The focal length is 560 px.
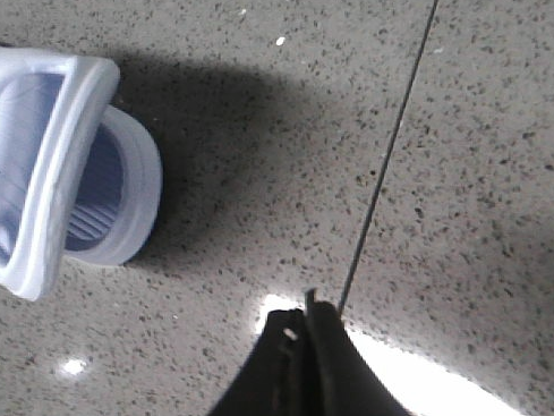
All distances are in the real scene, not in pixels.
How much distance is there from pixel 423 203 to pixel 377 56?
0.226ft

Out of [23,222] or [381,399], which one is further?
[23,222]

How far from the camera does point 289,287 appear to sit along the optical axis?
9.78 inches

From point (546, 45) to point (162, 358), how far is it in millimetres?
219

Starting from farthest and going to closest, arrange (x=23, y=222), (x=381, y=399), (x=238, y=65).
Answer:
(x=238, y=65) > (x=23, y=222) > (x=381, y=399)

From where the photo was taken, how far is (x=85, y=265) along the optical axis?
12.20 inches

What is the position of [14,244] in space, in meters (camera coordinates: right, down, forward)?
(-0.098, 0.013, 0.212)

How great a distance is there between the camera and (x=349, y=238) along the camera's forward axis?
0.780 ft

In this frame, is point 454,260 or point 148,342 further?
point 148,342

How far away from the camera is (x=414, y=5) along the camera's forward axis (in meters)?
0.24

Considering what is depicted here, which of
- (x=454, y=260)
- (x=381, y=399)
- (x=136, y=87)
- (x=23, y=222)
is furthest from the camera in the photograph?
(x=136, y=87)

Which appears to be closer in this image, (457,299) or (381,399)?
(381,399)

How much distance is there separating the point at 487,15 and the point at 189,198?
159 mm

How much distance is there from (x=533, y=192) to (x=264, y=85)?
0.429ft

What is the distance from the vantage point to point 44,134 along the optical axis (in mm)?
194

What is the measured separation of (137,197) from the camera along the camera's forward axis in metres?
0.27

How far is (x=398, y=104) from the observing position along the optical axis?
235 mm

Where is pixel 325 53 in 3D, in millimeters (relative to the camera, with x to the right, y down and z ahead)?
(22, -71, 256)

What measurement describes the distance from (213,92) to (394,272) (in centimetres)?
13.0

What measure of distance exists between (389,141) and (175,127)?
0.383 ft

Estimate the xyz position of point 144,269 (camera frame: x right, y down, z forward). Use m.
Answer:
(-0.068, 0.031, 0.290)

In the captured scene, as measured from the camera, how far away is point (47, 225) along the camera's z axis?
0.19 meters

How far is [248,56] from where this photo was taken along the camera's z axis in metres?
0.28
